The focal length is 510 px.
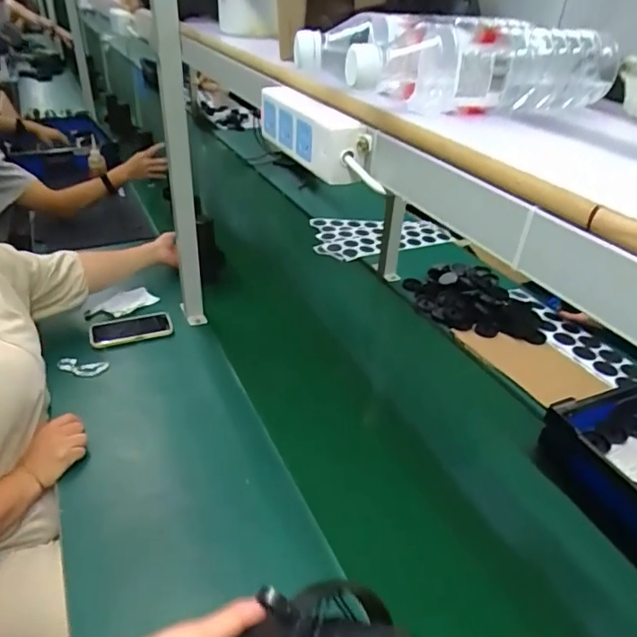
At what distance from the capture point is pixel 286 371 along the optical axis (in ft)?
4.501

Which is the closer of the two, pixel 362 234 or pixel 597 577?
pixel 597 577

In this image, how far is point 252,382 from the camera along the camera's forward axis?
1352mm

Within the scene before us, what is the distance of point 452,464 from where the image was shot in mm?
996

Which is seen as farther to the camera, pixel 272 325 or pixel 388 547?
pixel 272 325

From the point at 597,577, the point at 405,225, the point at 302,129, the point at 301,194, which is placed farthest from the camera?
the point at 301,194

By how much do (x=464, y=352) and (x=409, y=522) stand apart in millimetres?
390

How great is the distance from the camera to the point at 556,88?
407mm

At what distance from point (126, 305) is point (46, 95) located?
1770 millimetres

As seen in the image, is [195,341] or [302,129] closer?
[302,129]

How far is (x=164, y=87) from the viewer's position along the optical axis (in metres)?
0.835

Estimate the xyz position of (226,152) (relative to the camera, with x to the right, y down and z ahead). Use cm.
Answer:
(-37.7, -68.2, 210.1)

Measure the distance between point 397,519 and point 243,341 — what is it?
0.649m

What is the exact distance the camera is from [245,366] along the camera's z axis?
4.476ft

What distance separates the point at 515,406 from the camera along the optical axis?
98.9 cm

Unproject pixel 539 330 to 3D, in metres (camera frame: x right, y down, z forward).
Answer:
(0.521, 0.029, 1.207)

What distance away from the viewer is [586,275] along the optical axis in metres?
0.925

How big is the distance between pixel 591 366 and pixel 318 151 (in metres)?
0.937

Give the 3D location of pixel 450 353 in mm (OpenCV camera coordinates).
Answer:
(304, 79, 1179)

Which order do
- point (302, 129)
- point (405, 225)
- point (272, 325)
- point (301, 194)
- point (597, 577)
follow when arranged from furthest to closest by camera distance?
point (301, 194)
point (405, 225)
point (272, 325)
point (597, 577)
point (302, 129)

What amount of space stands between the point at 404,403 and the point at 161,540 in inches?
22.99

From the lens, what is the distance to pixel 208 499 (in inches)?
33.64

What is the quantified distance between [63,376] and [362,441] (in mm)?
659
